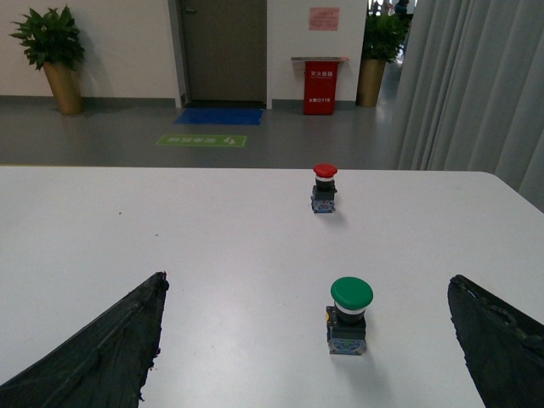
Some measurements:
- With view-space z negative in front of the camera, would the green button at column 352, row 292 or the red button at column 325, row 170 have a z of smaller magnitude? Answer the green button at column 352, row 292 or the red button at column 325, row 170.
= the green button
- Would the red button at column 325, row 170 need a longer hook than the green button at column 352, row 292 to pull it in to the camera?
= yes
